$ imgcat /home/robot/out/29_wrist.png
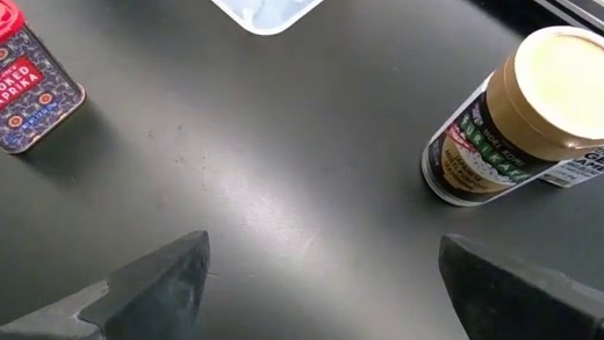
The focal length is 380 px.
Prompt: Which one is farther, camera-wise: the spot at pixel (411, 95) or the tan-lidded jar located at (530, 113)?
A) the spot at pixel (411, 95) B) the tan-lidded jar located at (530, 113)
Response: A)

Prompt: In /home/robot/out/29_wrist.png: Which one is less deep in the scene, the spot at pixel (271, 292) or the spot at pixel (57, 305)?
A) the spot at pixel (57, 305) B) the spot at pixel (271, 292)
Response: A)

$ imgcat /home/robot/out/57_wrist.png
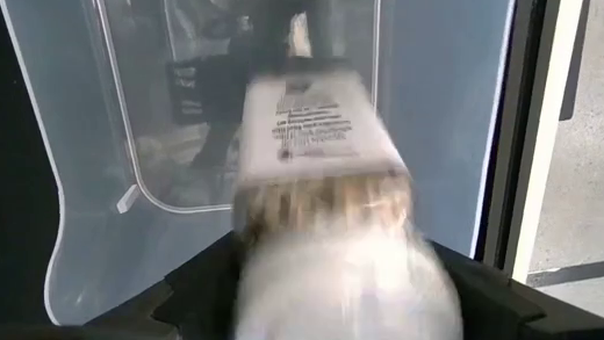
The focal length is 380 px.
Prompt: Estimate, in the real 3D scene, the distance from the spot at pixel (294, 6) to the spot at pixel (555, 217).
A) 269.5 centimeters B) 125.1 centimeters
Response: B)

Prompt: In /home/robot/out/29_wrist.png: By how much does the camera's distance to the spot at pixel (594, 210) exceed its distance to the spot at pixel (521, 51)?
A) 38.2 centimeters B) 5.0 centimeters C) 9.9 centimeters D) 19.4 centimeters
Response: C)

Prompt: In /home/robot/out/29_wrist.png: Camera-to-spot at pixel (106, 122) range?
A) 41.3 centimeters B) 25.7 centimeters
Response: B)

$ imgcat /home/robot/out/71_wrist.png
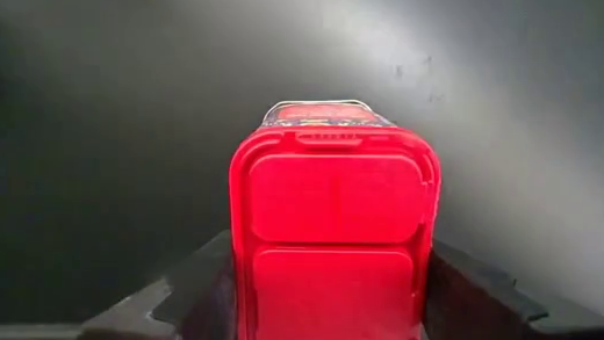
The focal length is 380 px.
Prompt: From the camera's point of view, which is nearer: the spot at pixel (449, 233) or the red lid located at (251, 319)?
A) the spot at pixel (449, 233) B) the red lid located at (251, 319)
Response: B)

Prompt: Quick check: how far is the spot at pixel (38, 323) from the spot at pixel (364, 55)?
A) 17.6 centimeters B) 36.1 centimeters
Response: B)

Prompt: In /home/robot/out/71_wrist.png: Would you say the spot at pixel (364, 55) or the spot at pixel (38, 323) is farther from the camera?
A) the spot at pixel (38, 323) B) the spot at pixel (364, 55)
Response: A)

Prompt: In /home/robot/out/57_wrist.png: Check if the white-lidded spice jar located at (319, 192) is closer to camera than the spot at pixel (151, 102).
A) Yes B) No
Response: A)

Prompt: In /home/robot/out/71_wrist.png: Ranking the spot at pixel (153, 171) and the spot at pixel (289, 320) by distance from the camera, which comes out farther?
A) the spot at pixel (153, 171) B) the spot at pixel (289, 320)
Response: A)

